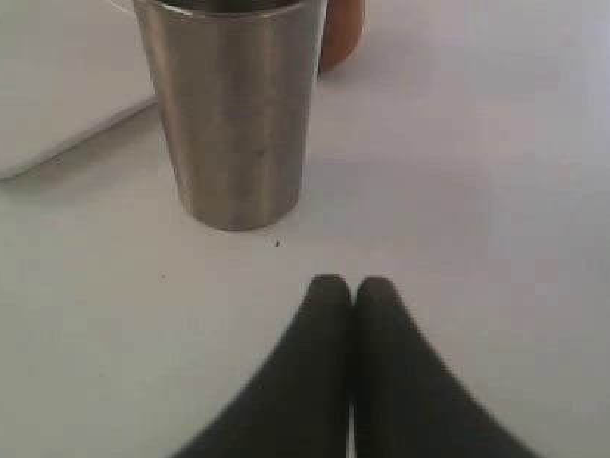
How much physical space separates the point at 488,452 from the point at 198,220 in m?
0.29

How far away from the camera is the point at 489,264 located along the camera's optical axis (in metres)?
0.34

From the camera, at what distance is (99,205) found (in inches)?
14.37

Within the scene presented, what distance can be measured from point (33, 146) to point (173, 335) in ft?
0.51

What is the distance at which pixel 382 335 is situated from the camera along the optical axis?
0.10 m

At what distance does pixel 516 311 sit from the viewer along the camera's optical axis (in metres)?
0.32

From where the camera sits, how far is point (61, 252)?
0.34m

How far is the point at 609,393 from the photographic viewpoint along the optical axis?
0.940 feet

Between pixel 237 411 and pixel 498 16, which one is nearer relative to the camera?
pixel 237 411

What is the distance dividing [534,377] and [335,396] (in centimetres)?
22.8

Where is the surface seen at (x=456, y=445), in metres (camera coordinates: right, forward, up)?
(0.015, 0.073, -0.021)

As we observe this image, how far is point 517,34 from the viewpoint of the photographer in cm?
50.6

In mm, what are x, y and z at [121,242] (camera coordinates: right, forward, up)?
(-85, 346, -6)

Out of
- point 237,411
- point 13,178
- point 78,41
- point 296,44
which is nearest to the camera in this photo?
point 237,411

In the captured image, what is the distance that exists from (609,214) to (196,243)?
0.21 metres

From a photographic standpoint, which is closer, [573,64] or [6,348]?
[6,348]

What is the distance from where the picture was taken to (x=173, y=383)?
0.951ft

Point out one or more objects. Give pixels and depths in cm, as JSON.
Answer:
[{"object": "wooden cup", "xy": [346, 5], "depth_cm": 42.6}, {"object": "steel tumbler", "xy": [230, 72], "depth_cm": 27.3}]
